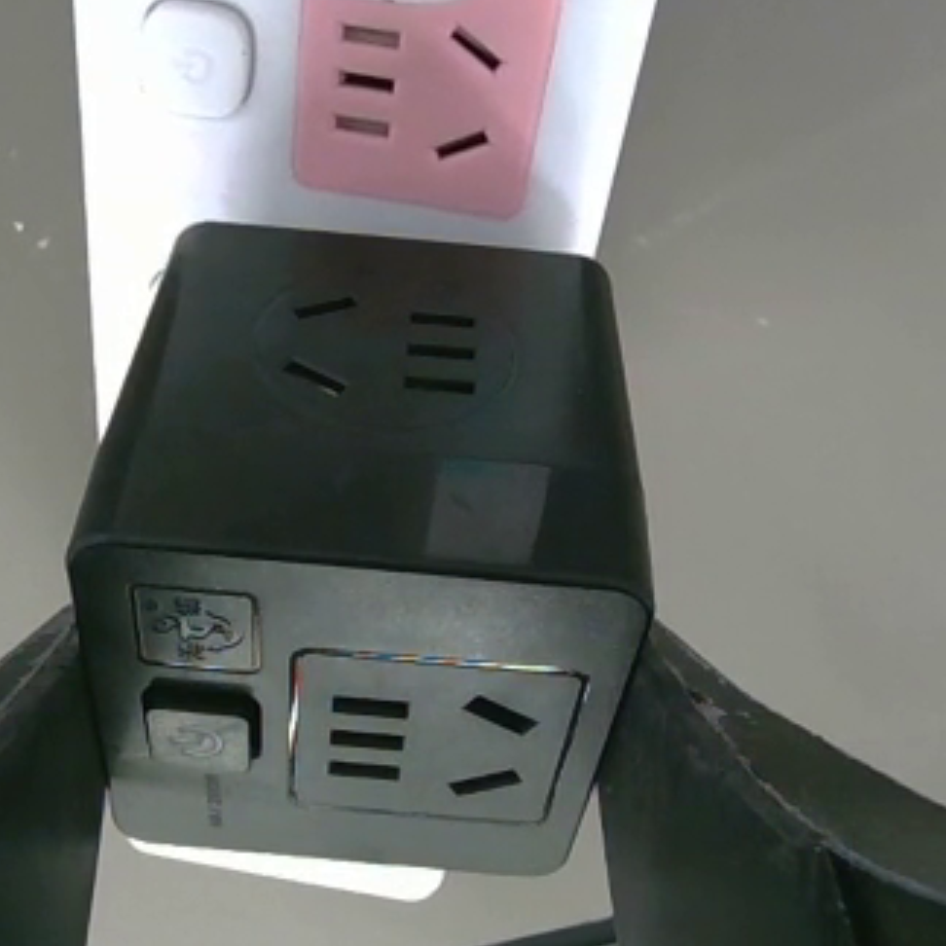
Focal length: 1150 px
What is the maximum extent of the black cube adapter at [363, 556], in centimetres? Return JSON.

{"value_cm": 7.9}

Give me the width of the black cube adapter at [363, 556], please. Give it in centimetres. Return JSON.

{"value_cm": 5.6}

